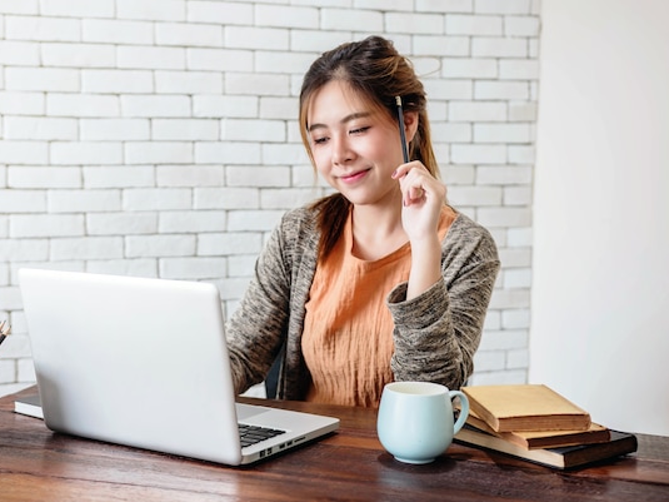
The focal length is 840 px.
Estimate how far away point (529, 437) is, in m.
1.223
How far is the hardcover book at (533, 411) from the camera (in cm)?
126.1
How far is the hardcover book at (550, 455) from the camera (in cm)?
123.0
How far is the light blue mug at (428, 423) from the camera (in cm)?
121.2
